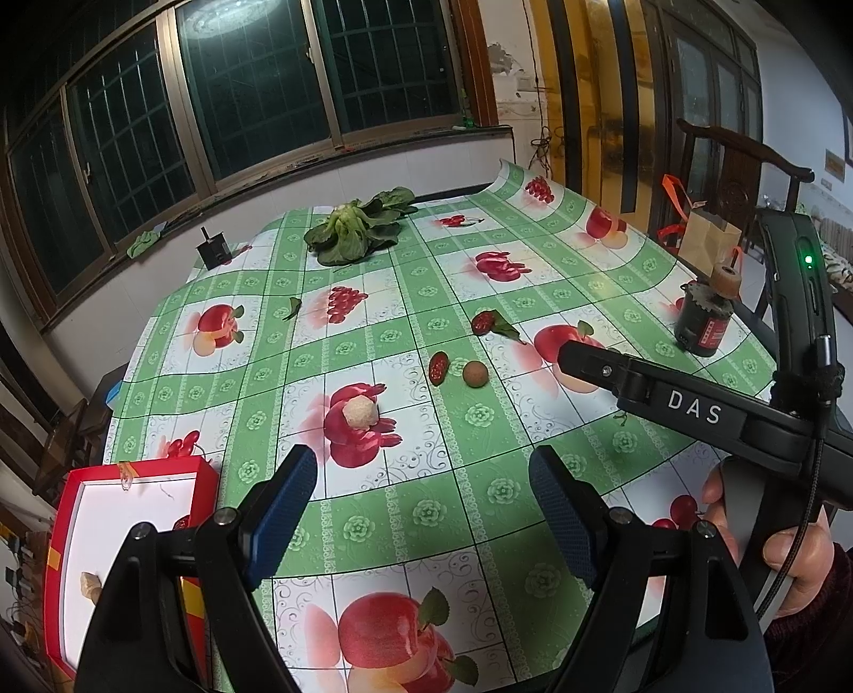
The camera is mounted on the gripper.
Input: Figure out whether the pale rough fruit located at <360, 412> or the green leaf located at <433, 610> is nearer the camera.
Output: The green leaf.
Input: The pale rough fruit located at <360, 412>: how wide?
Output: Roughly 1.1 inches.
